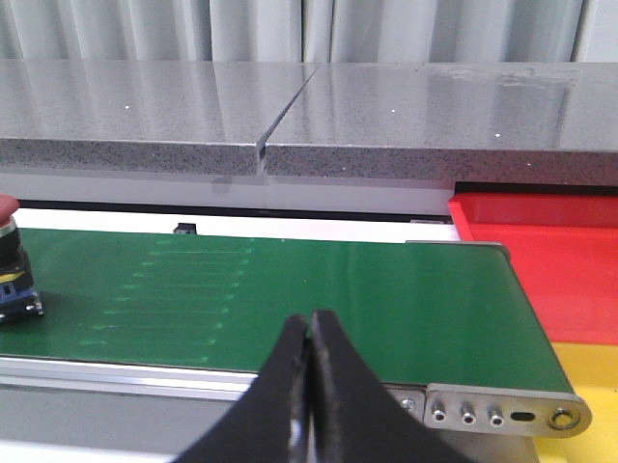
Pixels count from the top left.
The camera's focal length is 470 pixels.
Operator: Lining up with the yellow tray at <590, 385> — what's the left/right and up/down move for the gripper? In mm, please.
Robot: right 192; down 152
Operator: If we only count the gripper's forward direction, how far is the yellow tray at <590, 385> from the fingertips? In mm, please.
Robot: 173
